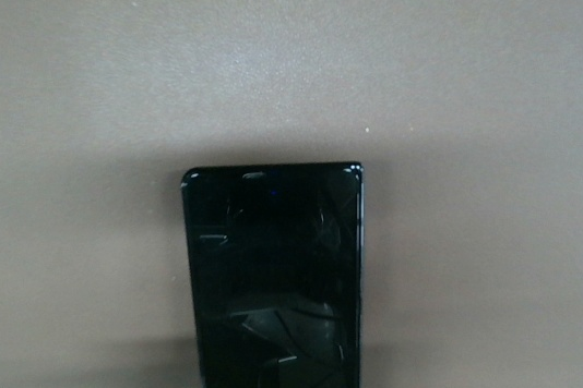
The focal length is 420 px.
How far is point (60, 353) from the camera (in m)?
0.19
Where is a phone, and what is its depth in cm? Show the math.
Location: (274, 231)
Opposite edges: (197, 331), (359, 326)
Apparent size = √((359 - 197)² + (331 - 326)²) = 162 px
Real size ≈ 6.7 cm
Distance from the camera = focal length × real size / apparent size = 420 × 6.7 / 162 = 17.4 cm
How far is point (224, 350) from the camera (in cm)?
17.5
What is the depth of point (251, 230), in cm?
16.1
